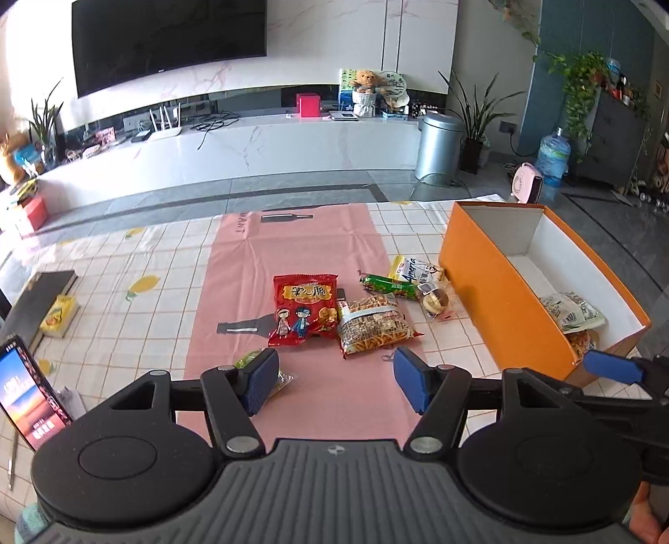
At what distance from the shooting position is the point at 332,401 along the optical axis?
0.315 meters

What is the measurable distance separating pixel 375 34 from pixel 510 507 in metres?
2.048

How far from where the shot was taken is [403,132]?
5.457 feet

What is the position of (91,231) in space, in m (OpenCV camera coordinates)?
(-1.309, -0.259, 1.277)

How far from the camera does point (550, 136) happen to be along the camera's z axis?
1.810m

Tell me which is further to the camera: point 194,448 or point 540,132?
point 540,132

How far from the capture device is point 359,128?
161.0 cm

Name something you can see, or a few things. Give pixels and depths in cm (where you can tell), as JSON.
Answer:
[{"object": "lit screen", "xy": [31, 398]}, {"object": "checked tablecloth", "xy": [126, 267], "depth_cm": 46.1}]

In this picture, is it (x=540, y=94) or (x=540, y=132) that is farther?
(x=540, y=132)

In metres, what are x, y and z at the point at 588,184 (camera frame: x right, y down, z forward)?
(2.412, -0.908, 2.137)

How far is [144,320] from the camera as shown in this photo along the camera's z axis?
38.1 centimetres

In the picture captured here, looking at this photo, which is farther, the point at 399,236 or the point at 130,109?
the point at 130,109

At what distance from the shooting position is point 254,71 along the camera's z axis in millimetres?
1471

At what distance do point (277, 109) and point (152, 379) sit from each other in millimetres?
1971

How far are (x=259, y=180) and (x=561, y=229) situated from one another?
153.5cm

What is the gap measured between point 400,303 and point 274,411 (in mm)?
225

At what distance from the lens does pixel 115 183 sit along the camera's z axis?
4.801 ft

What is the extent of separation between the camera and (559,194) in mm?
1832
